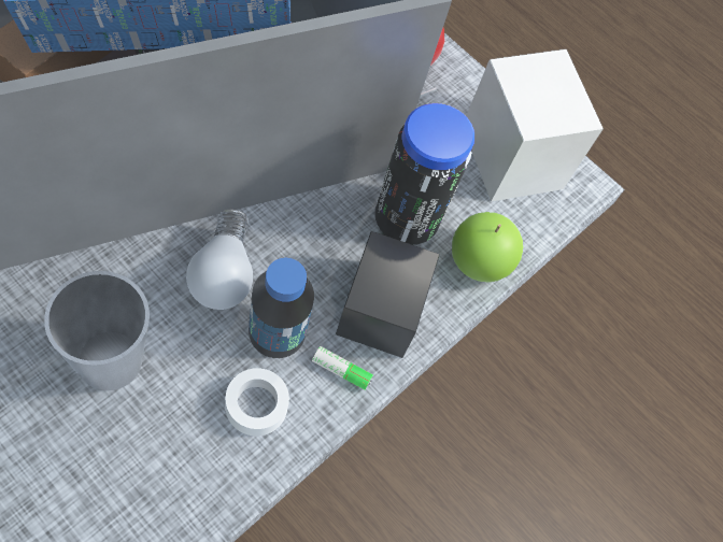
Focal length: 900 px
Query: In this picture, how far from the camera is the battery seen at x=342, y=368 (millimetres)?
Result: 729 mm.
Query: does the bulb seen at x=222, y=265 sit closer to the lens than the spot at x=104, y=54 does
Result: Yes.
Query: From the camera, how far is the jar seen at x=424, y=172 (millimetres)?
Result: 700 mm.
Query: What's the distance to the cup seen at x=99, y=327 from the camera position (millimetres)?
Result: 713 mm.
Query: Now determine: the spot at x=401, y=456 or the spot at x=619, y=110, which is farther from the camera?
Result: The spot at x=619, y=110.
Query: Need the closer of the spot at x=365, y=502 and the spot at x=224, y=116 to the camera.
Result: The spot at x=224, y=116.
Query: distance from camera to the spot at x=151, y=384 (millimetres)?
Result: 712 mm.
